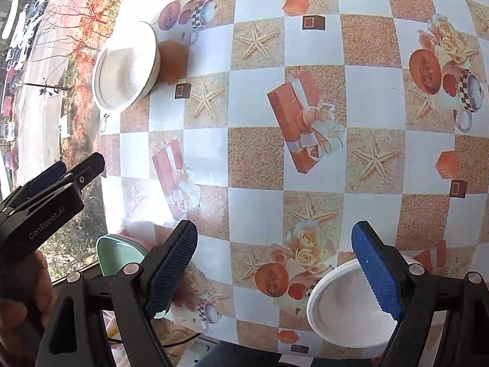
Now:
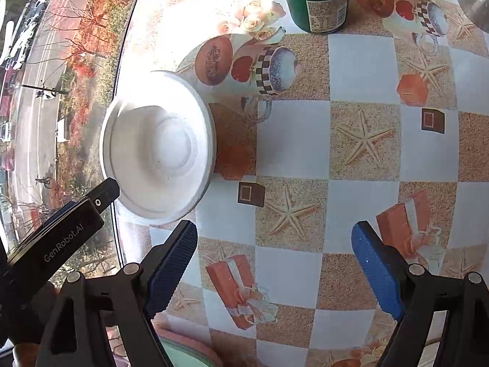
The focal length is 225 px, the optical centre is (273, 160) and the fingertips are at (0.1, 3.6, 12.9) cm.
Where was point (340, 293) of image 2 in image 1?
[245, 168]
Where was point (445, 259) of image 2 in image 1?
[348, 139]
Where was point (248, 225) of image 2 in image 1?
[180, 113]
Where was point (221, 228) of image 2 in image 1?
[163, 121]
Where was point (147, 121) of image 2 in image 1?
[125, 58]
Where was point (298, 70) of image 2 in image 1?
[216, 11]
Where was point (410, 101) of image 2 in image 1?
[293, 13]
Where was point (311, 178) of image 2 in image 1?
[219, 72]
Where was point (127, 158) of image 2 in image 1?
[110, 83]
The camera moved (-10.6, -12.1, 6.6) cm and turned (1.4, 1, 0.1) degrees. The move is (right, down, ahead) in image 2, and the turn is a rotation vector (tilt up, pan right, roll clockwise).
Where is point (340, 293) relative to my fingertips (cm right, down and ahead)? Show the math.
Match in image 1: (245, 168)
Lens distortion: too large to triangulate
Depth by eye ≈ 19.8 cm
Right of the camera ≈ 7.0 cm
Down from the camera ≈ 14.0 cm
Offset = (right, down, depth) - fingertips = (7.0, 14.0, 19.8) - (0.1, 3.6, 12.9) = (6.9, 10.4, 6.9) cm
Between the fingers? no
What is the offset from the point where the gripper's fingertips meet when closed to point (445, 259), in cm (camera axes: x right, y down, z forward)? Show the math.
Match in image 1: (348, 139)
Lens distortion: too large to triangulate
Depth by eye ≈ 17.0 cm
Right of the camera ≈ 18.5 cm
Down from the camera ≈ 10.7 cm
Offset = (right, down, depth) - fingertips = (18.5, 10.7, 17.0) - (0.1, 3.6, 12.9) = (18.4, 7.1, 4.1) cm
Between the fingers? no
